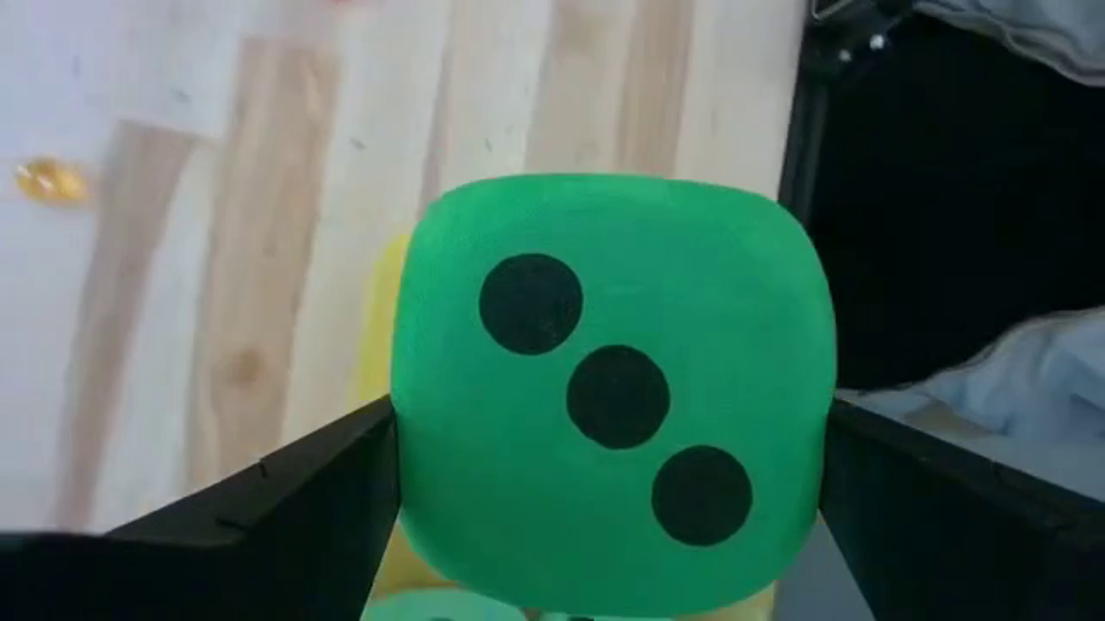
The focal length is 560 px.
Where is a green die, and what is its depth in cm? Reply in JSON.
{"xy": [615, 356], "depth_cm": 9.2}
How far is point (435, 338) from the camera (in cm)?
9.3
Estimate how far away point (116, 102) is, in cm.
23.6
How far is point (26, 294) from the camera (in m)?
0.232
